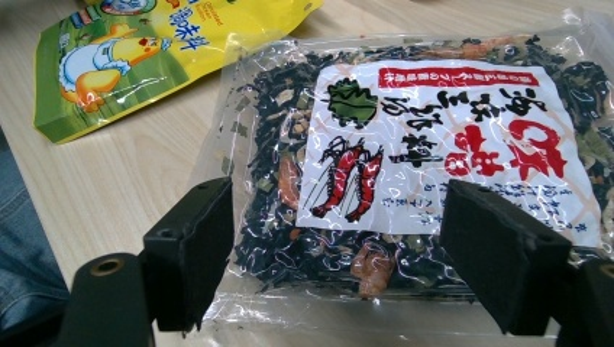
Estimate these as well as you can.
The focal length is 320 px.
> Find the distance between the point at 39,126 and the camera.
approximately 19.8cm
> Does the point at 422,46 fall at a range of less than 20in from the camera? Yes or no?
yes
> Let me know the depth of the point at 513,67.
approximately 16.2cm
